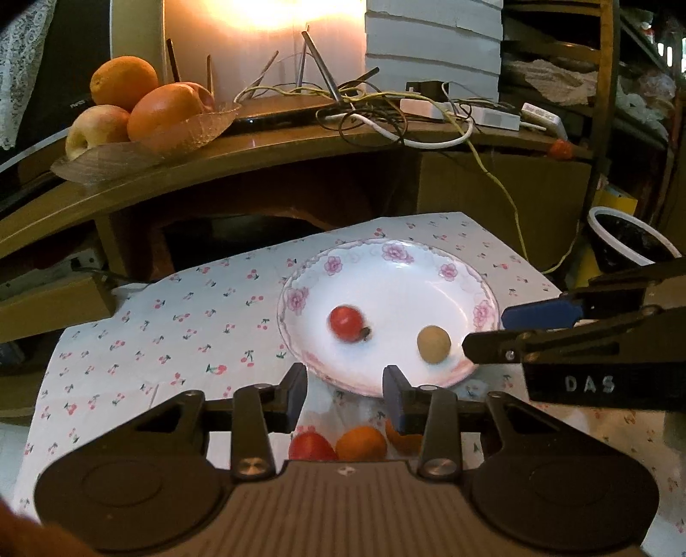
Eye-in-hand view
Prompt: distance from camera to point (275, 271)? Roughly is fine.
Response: Roughly 34 centimeters from the viewpoint.

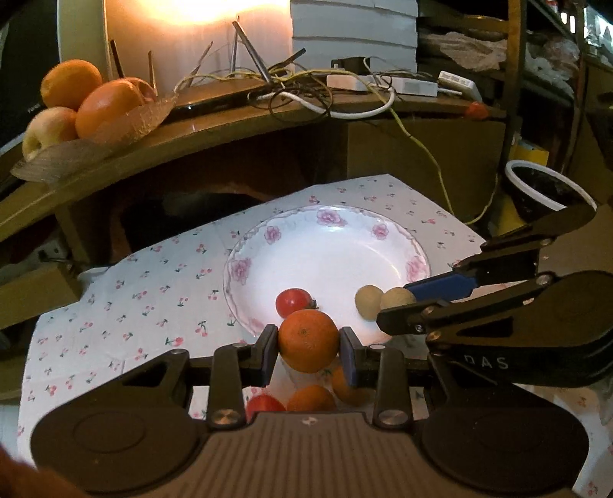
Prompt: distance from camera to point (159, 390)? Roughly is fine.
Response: Roughly 6 centimeters from the viewpoint.

